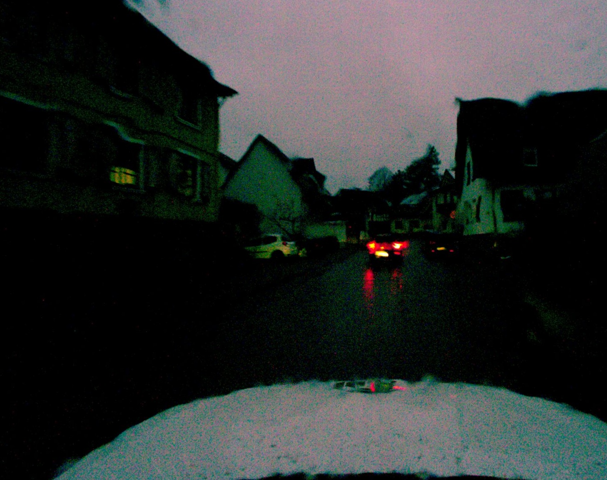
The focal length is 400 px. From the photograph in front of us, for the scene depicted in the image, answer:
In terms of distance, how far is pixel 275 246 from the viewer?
844 inches

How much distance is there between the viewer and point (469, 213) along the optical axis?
2782 centimetres

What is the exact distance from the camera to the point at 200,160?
53.9ft

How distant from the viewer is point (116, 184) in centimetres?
1254

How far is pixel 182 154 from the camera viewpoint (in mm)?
15503

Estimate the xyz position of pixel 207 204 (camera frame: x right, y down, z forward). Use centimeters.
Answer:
(-382, -140, 1684)

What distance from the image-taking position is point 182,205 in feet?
50.7

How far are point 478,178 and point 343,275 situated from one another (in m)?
14.9

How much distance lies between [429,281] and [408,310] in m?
4.74

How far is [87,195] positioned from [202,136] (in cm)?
612

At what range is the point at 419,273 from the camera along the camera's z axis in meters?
14.4

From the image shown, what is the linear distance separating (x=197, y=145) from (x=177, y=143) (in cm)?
121

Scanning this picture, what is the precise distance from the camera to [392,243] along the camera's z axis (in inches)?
727

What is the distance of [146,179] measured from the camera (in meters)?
13.6

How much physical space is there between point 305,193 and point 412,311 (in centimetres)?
2731

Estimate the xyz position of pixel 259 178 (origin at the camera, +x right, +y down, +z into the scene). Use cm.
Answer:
(-368, -511, 3508)

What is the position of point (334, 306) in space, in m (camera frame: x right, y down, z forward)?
(0.63, 1.34, 8.34)

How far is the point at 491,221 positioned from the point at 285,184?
59.2ft
